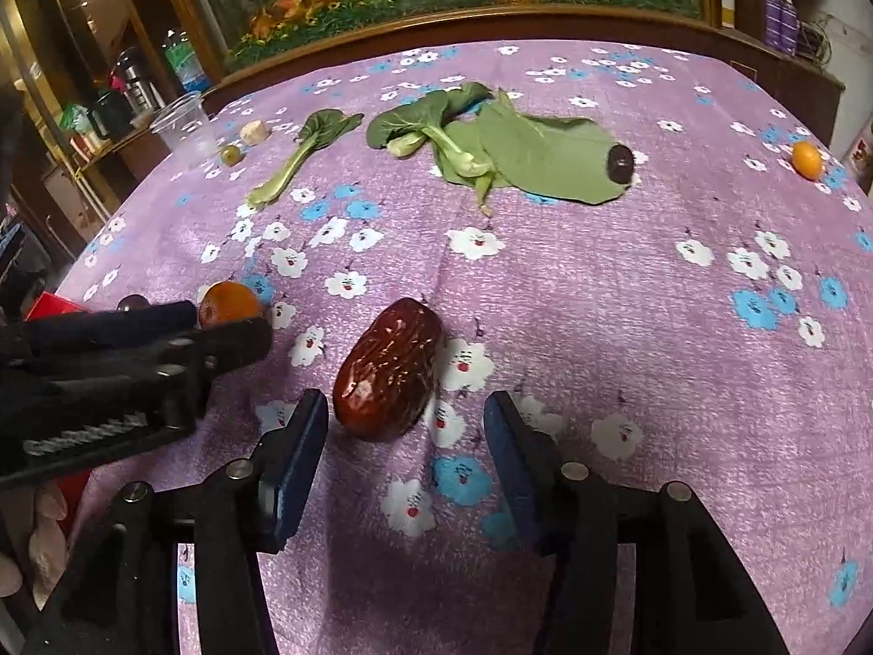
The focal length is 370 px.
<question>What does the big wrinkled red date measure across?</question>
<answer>3.1 cm</answer>
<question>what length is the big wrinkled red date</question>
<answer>5.2 cm</answer>
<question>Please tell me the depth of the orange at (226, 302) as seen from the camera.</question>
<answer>15.9 cm</answer>
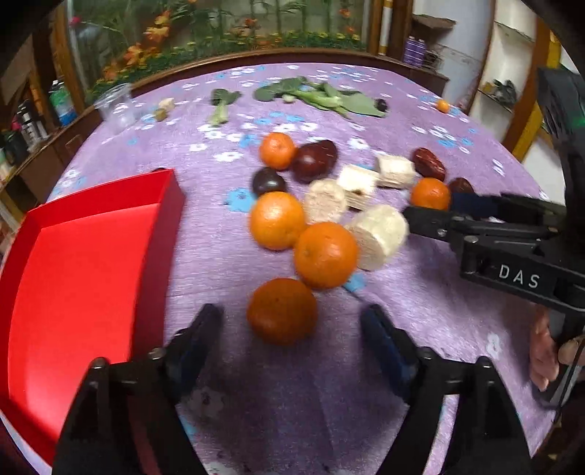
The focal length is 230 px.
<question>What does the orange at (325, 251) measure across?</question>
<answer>3.3 cm</answer>
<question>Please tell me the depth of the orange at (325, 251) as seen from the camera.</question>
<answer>10.9 cm</answer>
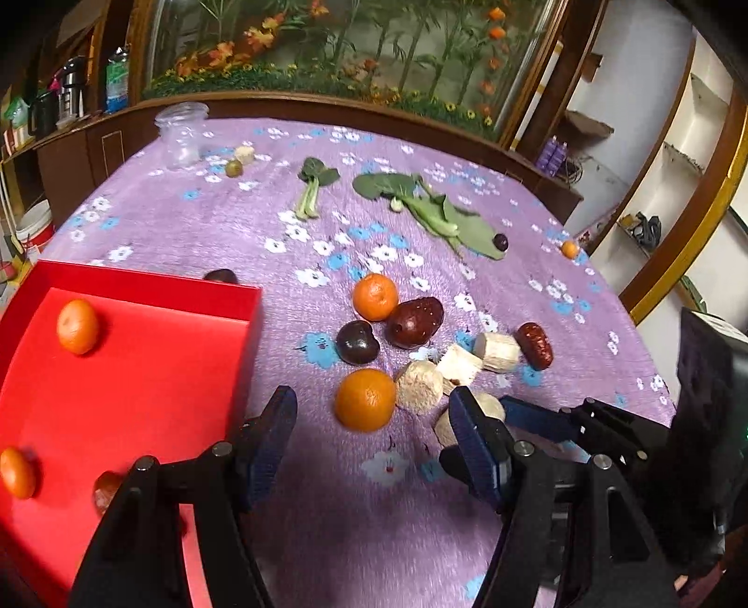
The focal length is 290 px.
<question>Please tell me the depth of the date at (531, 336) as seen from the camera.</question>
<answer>22.5 cm</answer>
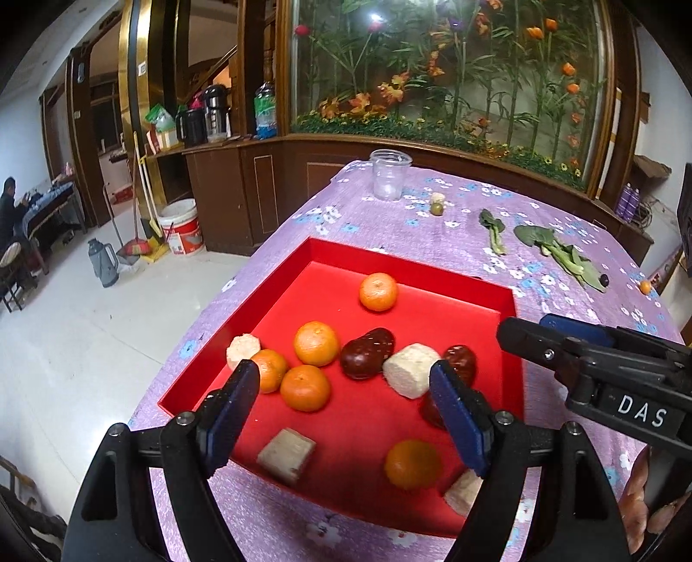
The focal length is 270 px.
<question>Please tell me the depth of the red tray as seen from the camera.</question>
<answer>26.3 cm</answer>
